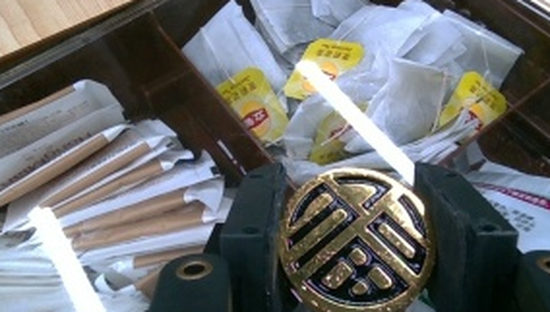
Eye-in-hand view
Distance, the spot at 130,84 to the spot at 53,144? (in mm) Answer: about 45 millimeters
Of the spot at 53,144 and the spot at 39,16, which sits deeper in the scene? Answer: the spot at 39,16
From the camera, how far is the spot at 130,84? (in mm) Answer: about 195 millimeters
